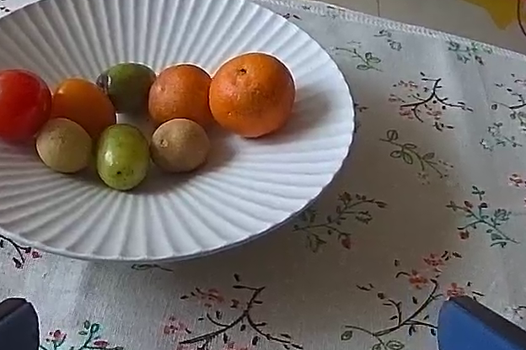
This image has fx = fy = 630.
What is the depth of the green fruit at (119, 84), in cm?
33.3
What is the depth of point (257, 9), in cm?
36.1
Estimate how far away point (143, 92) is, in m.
0.327
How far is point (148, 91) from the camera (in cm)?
32.6
